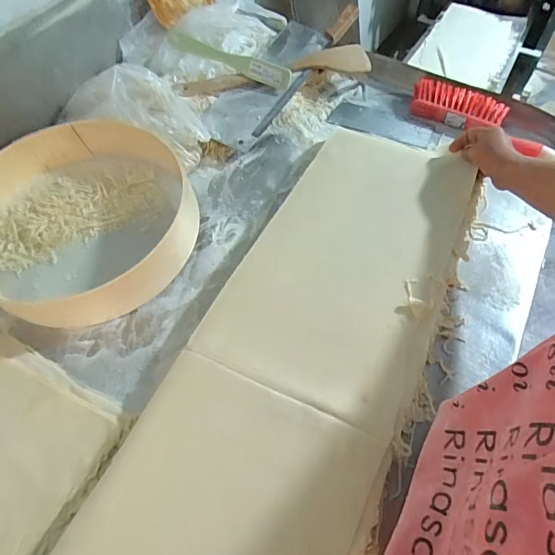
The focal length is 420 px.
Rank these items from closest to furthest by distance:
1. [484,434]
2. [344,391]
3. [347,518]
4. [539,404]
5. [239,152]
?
[539,404], [484,434], [347,518], [344,391], [239,152]

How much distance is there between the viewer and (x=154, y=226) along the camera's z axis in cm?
64.7

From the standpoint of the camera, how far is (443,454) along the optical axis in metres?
0.326

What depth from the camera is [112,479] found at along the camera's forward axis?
1.483ft

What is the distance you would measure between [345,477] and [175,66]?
27.61 inches

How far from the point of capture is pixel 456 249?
0.562 meters

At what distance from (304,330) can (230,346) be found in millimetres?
88

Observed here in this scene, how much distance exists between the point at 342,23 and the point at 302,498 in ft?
2.713

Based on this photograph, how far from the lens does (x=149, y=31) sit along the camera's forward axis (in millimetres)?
746

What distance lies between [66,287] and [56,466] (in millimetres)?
214

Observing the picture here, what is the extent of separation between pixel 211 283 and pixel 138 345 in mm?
119

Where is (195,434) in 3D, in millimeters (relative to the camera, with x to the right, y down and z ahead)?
(-80, 159, 455)

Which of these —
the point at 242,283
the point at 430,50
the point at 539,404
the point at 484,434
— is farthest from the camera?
the point at 430,50

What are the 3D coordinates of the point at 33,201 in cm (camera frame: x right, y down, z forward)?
(-34.6, -11.2, 64.9)

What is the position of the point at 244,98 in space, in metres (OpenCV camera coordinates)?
(-0.056, -0.318, 0.736)

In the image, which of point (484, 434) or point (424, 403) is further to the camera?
point (424, 403)

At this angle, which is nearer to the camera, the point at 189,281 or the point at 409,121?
the point at 189,281

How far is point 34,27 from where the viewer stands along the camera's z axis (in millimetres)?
593

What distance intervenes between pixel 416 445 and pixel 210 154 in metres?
0.535

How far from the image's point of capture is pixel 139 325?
1.901ft

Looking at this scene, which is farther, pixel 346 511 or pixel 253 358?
pixel 253 358

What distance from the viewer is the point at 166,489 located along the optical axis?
16.92 inches

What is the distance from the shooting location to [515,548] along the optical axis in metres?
0.195
